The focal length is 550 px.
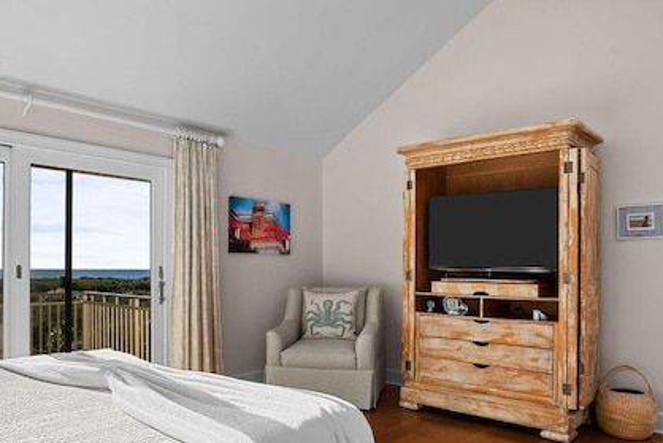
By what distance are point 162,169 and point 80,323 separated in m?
1.30

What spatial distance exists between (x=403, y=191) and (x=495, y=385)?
171 centimetres

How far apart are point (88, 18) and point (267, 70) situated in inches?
55.4

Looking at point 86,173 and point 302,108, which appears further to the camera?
point 302,108

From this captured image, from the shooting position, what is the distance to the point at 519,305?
14.1 feet

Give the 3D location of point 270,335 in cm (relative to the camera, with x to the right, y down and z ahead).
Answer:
(-48, 90, 425)

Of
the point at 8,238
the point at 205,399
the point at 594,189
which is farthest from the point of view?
the point at 594,189

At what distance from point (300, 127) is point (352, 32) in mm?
1044

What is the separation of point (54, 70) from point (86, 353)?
179 cm

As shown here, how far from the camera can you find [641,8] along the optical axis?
13.1 feet

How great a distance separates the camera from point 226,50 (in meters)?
3.78

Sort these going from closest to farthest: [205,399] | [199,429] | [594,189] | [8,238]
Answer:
[199,429] → [205,399] → [8,238] → [594,189]

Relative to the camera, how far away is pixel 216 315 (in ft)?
14.1

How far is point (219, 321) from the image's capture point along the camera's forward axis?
4313 mm

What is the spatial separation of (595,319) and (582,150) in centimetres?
117

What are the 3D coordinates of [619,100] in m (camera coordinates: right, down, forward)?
(1.99, -0.83, 4.06)

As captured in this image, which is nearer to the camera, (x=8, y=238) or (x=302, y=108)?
(x=8, y=238)

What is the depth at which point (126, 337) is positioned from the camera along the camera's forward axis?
4.07 meters

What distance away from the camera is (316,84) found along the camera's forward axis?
457cm

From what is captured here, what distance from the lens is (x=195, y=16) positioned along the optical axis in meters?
3.41

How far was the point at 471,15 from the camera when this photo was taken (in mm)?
4662

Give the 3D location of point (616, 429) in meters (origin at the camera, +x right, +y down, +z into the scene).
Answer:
(1.81, 1.33, 3.62)

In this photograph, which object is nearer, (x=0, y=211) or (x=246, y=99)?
(x=0, y=211)
